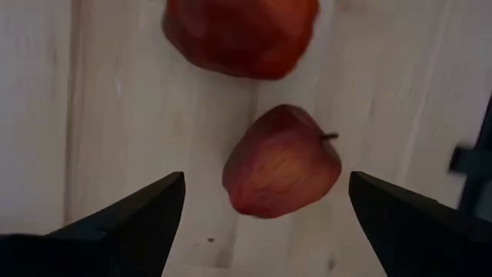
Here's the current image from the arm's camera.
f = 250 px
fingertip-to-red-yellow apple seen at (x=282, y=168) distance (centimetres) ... 4.0
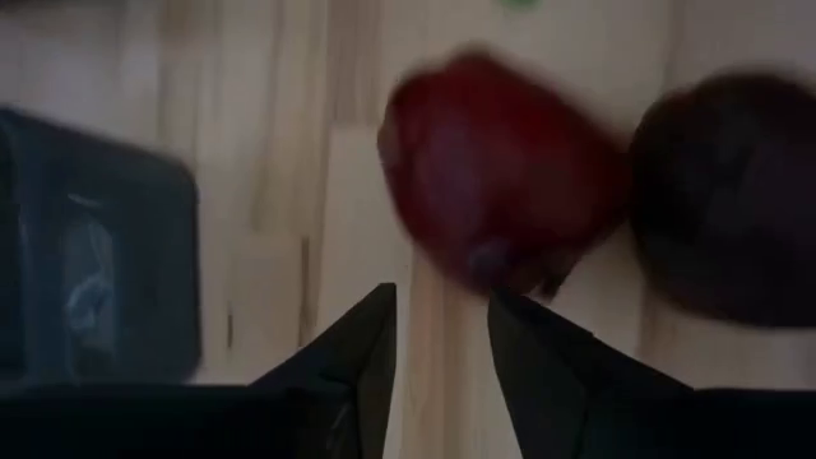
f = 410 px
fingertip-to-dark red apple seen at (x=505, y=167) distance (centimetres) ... 4.4
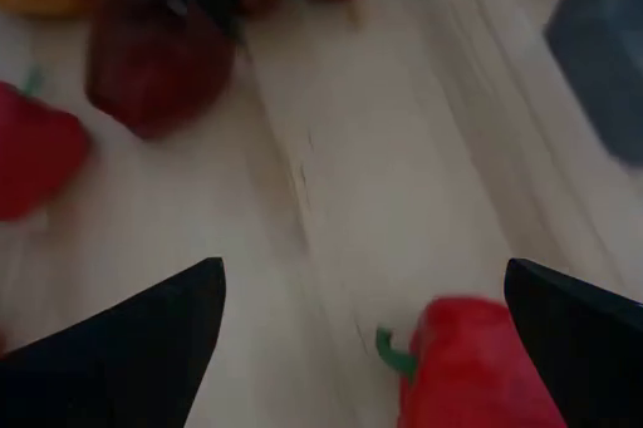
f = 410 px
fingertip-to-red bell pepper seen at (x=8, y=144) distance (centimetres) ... 19.4
